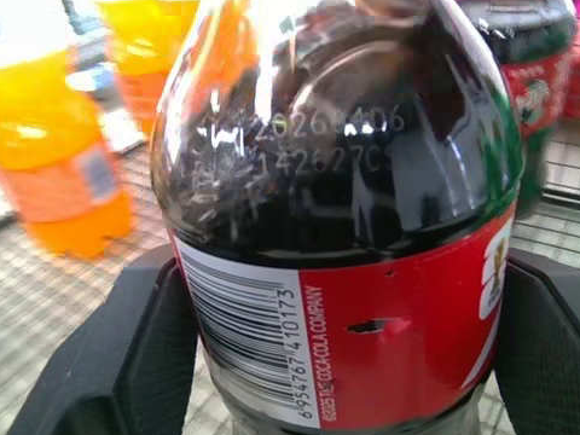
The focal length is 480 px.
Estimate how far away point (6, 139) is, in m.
0.234
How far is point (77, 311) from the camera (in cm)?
25.0
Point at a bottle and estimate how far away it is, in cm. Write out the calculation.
Pixel: (384, 303)
Edges: (168, 228), (509, 228)
Apparent size = 509 - 168 = 341 px
True size ≈ 4.8 cm
Depth = focal length * true size / apparent size = 480 * 4.8 / 341 = 6.8 cm
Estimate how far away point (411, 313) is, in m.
0.063
